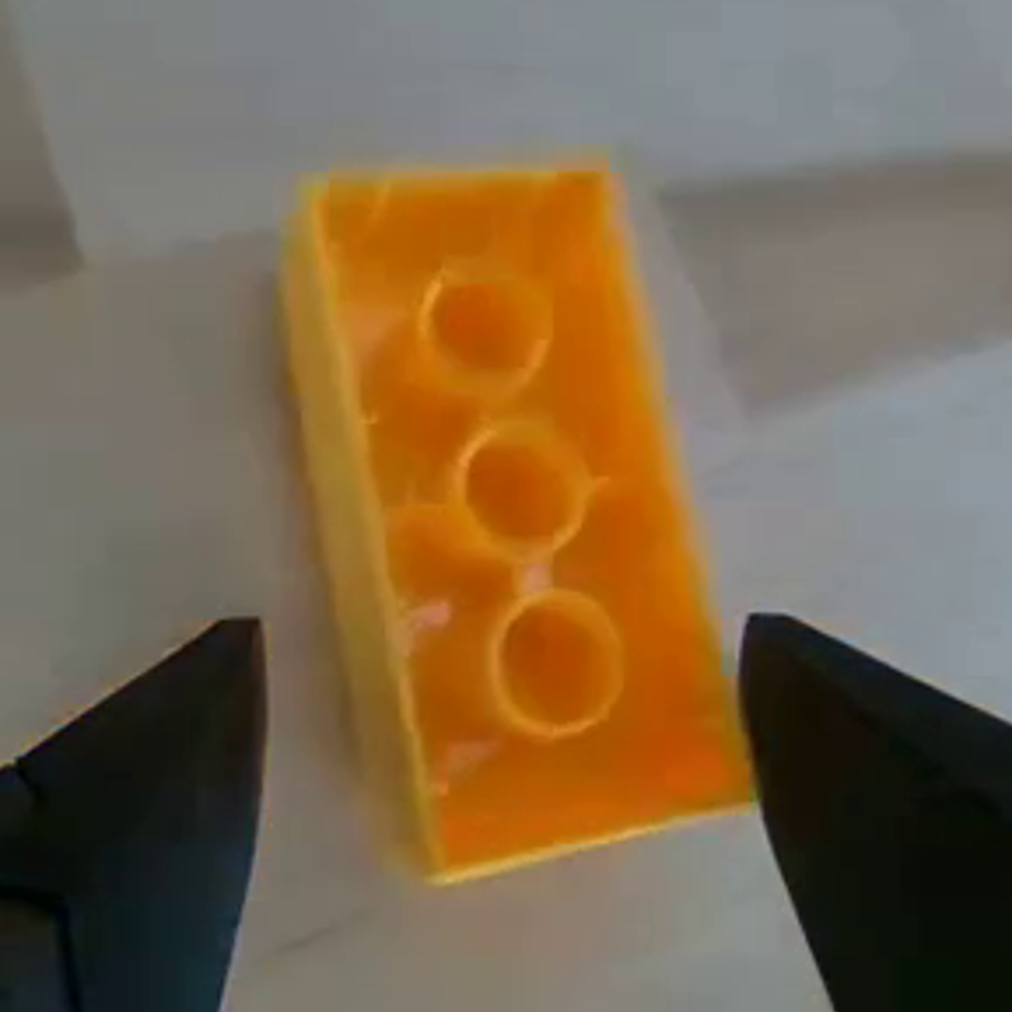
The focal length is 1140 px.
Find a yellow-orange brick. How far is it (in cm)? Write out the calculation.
Pixel: (509, 551)
Edges: (425, 170), (575, 847)
Span in the image = sqrt((575 - 425)^2 + (847 - 170)^2) = 693 px
True span: about 6.6 cm
Distance from the camera = focal length * true span / span in the image = 1140 * 6.6 / 693 = 10.9 cm
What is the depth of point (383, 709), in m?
0.106
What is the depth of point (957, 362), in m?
0.155
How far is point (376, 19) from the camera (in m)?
0.143
